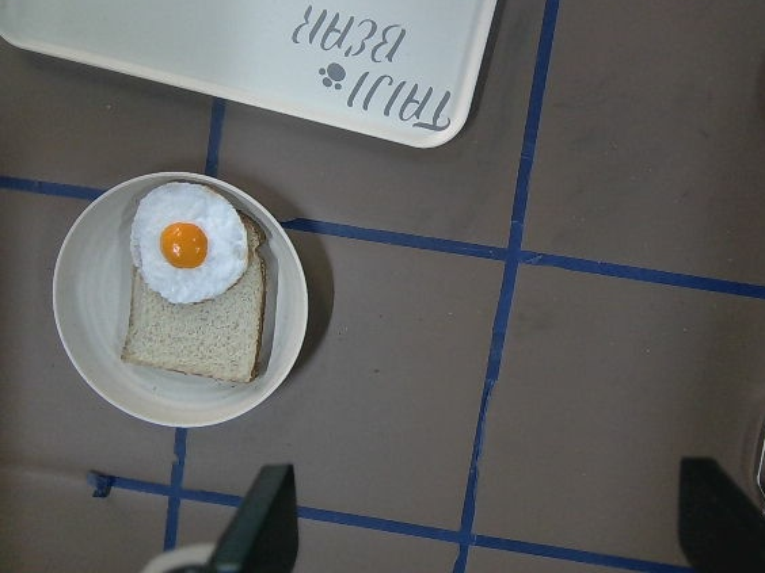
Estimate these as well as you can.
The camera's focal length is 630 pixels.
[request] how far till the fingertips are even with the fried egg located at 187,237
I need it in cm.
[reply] Roughly 31.8cm
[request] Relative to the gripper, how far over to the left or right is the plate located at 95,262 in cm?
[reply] 28.5cm to the left
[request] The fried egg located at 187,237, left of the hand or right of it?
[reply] Left
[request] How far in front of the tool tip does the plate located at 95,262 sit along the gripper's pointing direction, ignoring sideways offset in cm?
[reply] Roughly 34.2cm
